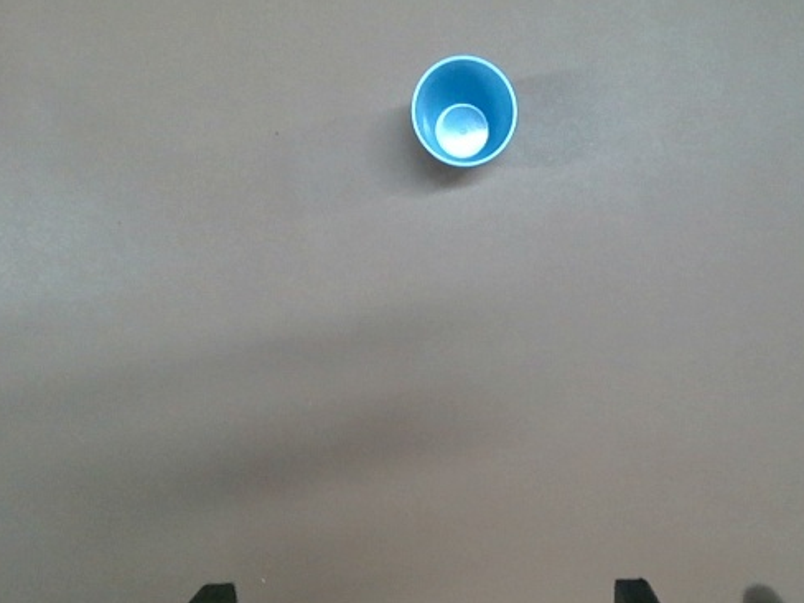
For the light-blue cup located at (463,104), the width is 8.2cm.
The distance between the lens and the light-blue cup located at (463,104) is 56.7cm.
